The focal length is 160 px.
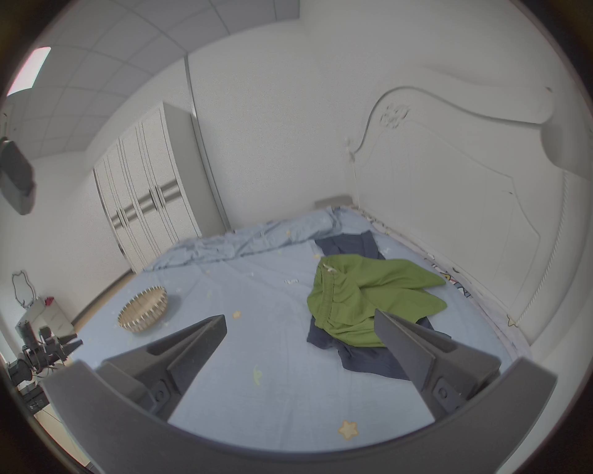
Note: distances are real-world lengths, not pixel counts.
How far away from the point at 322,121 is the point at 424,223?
1606 mm

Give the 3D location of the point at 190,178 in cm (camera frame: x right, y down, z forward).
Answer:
(-110.0, -62.2, 143.3)

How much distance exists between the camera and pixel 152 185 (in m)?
1.29

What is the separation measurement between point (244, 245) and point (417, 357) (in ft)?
3.23

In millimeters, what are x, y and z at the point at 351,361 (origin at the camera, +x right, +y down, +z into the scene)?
(117, 258, 270)

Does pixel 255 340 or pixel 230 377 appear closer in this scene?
pixel 230 377

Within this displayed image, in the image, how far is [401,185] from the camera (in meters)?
0.60

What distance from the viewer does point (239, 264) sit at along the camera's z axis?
2.728ft

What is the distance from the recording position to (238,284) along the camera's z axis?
2.140 ft

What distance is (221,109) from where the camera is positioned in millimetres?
1439

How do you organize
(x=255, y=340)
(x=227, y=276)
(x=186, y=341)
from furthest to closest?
(x=227, y=276), (x=255, y=340), (x=186, y=341)

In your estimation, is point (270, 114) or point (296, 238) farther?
point (270, 114)

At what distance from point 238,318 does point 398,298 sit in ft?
1.57

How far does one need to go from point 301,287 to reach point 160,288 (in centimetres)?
67.3

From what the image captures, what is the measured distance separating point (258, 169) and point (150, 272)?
4.937 ft

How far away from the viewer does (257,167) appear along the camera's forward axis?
5.679 ft

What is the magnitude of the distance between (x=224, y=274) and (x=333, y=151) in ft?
5.45

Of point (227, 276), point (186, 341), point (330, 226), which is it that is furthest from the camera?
point (330, 226)

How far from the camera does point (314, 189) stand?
1812mm

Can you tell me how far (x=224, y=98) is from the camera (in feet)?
4.54

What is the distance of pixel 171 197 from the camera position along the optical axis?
1346 millimetres

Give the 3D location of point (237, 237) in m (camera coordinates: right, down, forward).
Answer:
(-0.408, -0.001, 1.082)
